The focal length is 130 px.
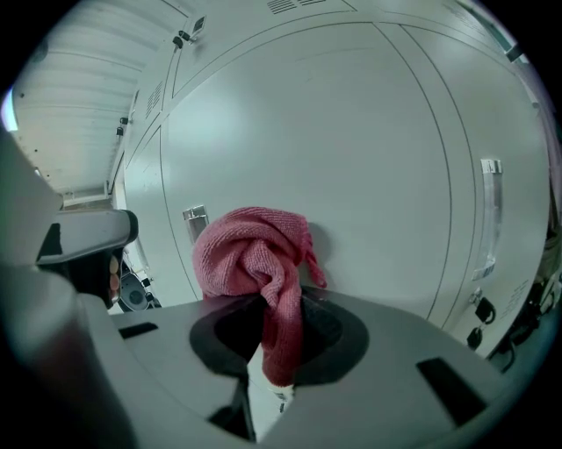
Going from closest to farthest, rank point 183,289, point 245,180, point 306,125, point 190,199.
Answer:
point 306,125
point 245,180
point 190,199
point 183,289

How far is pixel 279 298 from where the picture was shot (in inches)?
3.27

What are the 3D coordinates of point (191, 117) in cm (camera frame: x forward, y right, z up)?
(10.8, -10.1, 11.8)

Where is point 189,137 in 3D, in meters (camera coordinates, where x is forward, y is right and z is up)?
(0.114, -0.102, 0.095)

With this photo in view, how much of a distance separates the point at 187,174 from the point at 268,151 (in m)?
0.100

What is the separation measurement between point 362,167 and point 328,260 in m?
0.067

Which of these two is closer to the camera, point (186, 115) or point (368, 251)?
point (368, 251)

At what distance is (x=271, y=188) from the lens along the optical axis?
0.094 meters

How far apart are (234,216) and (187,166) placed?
98mm

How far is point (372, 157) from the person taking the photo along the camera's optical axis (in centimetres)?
6.8

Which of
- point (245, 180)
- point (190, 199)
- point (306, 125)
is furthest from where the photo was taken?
point (190, 199)

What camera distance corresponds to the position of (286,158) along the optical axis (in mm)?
86

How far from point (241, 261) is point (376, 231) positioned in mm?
92

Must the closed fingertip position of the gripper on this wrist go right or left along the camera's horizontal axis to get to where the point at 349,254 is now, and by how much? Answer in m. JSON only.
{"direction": "right", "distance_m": 0.054}

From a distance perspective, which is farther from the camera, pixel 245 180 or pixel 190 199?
pixel 190 199

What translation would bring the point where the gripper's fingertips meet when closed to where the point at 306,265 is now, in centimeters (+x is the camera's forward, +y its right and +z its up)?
(0.3, 2.8, 1.7)

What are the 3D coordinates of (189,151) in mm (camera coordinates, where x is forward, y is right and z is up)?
(117, -101, 78)

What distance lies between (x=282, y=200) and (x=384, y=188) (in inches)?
2.67

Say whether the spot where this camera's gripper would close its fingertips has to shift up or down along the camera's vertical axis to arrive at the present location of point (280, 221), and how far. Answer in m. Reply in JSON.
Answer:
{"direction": "up", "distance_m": 0.054}

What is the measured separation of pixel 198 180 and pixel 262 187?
0.074 m

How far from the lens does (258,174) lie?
96 mm

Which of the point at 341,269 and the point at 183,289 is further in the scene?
the point at 183,289

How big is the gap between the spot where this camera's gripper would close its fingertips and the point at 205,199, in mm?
104

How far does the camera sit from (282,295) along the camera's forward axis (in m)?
0.083

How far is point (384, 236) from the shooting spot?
7.5 cm

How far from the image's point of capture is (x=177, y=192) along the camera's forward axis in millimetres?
135

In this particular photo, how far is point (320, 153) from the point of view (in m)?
0.078
